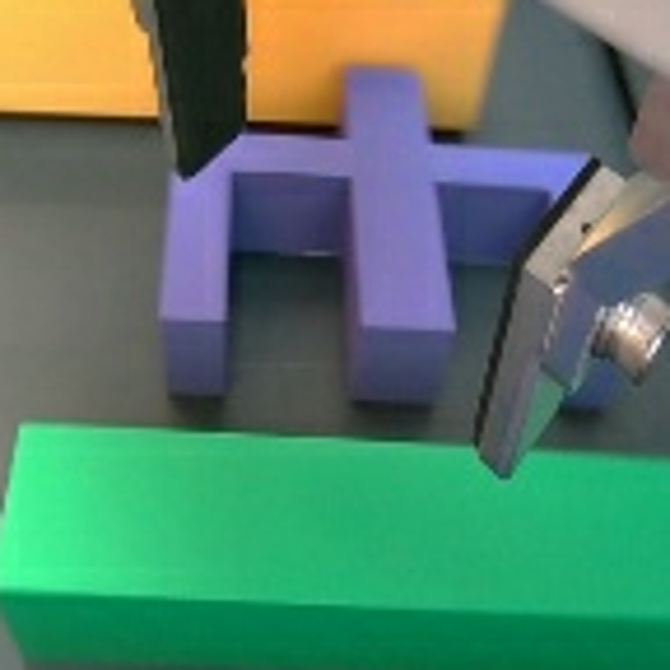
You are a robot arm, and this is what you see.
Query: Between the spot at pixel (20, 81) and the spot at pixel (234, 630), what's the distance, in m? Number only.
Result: 0.197
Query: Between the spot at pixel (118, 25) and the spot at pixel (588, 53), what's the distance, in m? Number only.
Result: 0.224
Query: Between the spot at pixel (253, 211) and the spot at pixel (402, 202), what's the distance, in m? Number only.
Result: 0.054
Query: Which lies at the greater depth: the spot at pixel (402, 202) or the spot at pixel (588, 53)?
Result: spot at pixel (588, 53)
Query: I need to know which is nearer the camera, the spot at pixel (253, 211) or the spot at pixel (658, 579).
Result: spot at pixel (658, 579)
